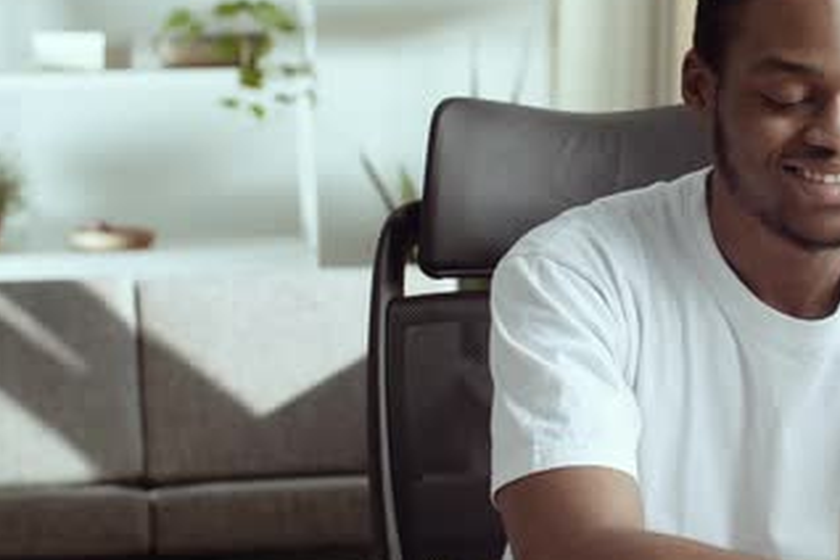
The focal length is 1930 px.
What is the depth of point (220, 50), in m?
4.305
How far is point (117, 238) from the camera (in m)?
4.246
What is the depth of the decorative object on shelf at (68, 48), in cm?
419.9
